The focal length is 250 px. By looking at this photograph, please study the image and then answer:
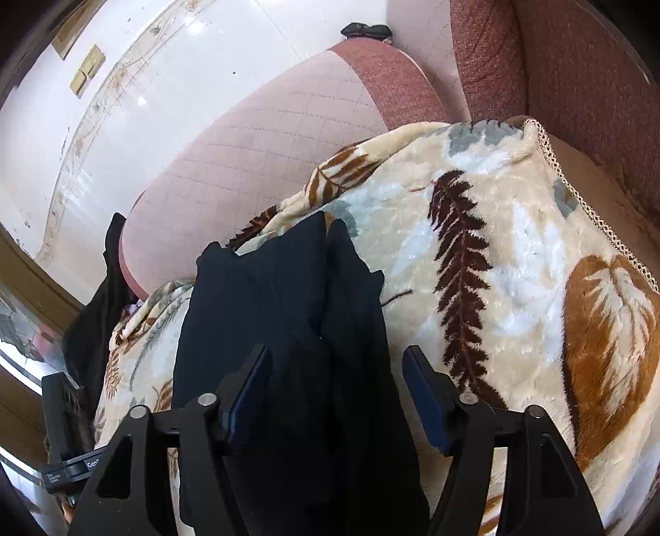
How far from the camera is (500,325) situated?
145 mm

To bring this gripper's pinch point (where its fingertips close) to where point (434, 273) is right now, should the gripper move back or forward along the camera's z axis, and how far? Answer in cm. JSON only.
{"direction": "forward", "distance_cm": 7.2}

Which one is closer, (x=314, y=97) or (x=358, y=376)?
(x=358, y=376)

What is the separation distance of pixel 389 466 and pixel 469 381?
0.074m

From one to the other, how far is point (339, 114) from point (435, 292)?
0.274 metres

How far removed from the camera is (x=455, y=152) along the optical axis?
0.724 ft

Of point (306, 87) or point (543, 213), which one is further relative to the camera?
point (306, 87)

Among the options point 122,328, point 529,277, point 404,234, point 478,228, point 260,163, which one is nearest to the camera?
point 529,277

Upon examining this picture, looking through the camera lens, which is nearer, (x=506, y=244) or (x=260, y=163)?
(x=506, y=244)

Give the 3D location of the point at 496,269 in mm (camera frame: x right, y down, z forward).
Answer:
(127, -10, 164)

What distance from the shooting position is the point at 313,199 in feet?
1.064

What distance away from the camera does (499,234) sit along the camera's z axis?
171mm

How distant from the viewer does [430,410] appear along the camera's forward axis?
0.080 meters

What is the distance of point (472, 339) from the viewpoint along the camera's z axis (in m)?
0.152

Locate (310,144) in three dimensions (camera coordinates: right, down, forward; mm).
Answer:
(-29, -194, 320)

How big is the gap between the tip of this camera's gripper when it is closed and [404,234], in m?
0.157

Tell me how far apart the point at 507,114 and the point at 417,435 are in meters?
0.414

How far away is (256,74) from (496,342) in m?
0.653

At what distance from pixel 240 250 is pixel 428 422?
15.11 inches

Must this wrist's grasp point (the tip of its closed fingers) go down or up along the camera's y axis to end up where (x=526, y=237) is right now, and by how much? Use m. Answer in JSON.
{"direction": "up", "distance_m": 0.072}

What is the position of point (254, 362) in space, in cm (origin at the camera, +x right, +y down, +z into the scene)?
(-3.3, 3.4, 10.1)

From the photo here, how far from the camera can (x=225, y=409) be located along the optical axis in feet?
0.237

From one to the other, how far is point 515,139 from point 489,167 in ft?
0.170

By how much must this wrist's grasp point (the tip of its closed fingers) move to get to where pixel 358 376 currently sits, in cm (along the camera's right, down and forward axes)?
(1.6, 2.1, 1.7)

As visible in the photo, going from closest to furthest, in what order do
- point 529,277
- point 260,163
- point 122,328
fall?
point 529,277, point 260,163, point 122,328

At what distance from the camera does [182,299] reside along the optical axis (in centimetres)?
45.0

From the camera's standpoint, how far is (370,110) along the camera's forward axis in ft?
0.950
